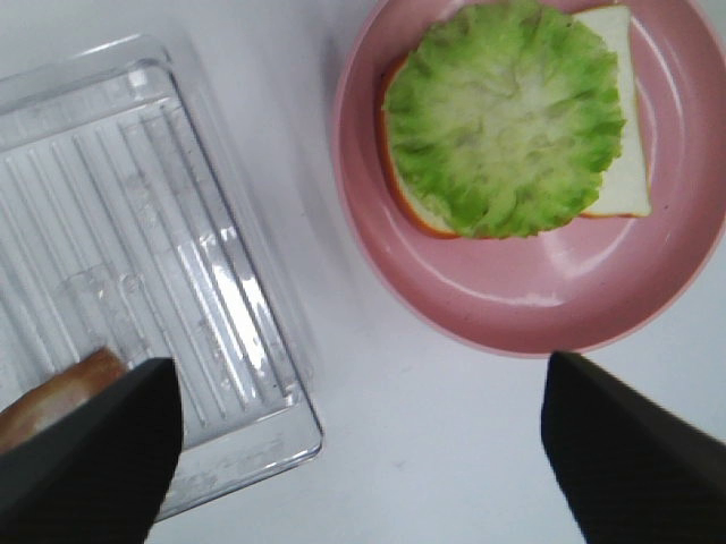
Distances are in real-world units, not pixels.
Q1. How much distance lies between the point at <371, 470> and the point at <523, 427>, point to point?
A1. Approx. 3.5 inches

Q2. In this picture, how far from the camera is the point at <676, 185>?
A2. Approx. 12.1 inches

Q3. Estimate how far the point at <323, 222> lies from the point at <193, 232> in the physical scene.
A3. Approx. 2.6 inches

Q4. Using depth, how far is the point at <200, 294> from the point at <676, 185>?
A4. Approx. 10.3 inches

